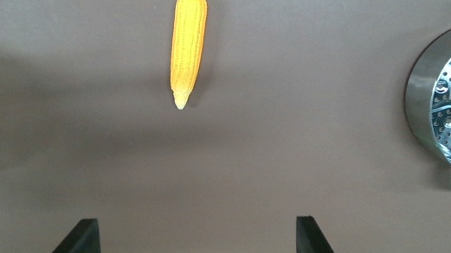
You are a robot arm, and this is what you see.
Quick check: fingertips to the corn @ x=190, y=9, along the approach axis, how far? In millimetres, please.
361 millimetres
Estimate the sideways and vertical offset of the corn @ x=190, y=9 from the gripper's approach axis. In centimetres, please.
3.1 centimetres left, 15.5 centimetres up
